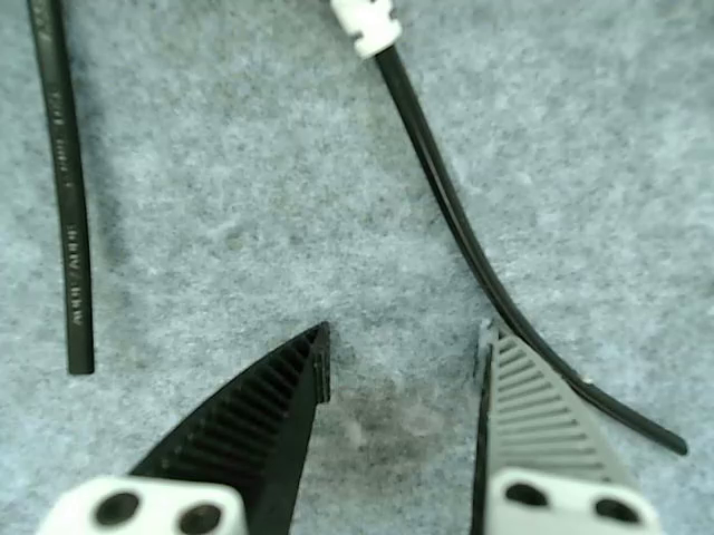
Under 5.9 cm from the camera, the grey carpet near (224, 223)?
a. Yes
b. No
b. No
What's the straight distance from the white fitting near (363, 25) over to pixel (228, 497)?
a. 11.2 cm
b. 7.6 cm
b. 7.6 cm
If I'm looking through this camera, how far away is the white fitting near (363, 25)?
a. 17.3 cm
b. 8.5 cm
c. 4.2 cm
b. 8.5 cm
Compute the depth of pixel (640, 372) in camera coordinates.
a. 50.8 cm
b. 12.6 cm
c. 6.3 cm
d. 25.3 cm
b. 12.6 cm
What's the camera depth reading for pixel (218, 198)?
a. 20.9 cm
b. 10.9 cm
b. 10.9 cm
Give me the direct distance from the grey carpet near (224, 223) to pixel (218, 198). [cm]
0.6 cm.
